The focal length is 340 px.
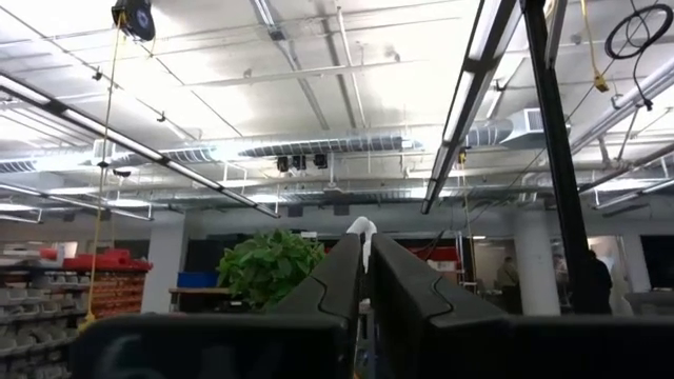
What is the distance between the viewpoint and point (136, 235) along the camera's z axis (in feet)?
16.629

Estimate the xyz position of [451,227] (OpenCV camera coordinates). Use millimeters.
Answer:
(1684, 530, 5130)

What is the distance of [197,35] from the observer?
2650 millimetres

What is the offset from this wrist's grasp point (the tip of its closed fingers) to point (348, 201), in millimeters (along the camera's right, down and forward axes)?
(123, 117, 5150)

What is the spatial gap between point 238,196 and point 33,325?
253.9 centimetres

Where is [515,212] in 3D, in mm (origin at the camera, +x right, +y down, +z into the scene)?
(2701, 297, 5206)

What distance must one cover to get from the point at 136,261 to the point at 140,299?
53.8cm

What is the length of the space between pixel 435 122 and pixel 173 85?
2.705 meters

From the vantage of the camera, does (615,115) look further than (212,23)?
Yes

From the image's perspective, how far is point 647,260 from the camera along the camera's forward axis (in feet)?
14.818

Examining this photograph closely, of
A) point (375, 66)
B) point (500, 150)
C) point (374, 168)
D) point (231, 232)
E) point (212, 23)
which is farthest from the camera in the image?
point (231, 232)

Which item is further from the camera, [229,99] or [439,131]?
[439,131]

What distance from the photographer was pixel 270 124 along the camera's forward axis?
389.3cm

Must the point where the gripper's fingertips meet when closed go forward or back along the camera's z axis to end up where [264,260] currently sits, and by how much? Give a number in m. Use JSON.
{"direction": "forward", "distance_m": 0.518}

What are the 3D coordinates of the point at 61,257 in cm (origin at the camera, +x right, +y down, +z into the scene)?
(-273.9, 63.8, 332.4)

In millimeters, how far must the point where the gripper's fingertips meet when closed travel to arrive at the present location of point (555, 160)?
788

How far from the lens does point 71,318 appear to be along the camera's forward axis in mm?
3360

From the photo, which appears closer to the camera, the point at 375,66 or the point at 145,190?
the point at 375,66

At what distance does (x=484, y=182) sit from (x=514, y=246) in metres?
1.067

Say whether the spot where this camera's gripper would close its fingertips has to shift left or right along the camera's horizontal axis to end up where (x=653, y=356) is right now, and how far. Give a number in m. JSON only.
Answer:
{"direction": "right", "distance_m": 0.023}

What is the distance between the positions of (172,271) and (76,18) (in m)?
3.307

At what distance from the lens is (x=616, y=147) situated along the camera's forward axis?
13.290ft

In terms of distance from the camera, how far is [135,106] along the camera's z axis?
3535 millimetres

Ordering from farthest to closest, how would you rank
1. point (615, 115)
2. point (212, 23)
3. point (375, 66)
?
point (615, 115) > point (375, 66) > point (212, 23)

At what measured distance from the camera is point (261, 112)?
12.042 feet

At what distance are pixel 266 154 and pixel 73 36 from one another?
202.8cm

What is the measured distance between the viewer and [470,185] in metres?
4.926
